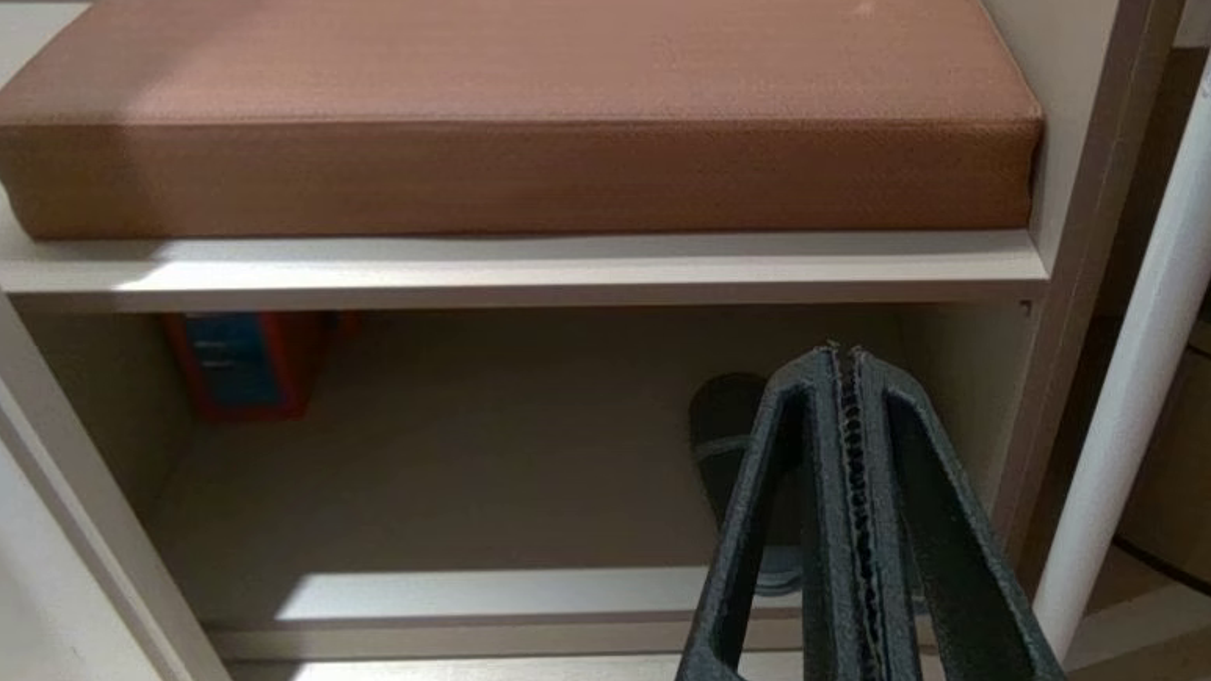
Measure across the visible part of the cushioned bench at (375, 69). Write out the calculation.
Physical size ≈ 66.8 cm
Endpoints: (15, 73), (1015, 63)
Size in the image = √((1015 - 15)² + (73 - 63)²) = 1000 px
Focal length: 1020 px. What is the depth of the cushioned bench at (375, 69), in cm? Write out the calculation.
Distance = focal length × physical size / size in the image = 1020 × 66.8 / 1000 = 68.1 cm
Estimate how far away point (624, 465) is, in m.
1.031
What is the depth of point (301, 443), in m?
1.048
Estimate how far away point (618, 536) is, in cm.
97.1
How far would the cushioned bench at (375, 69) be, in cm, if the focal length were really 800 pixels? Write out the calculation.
Distance = focal length × physical size / size in the image = 800 × 66.8 / 1000 = 53.4 cm
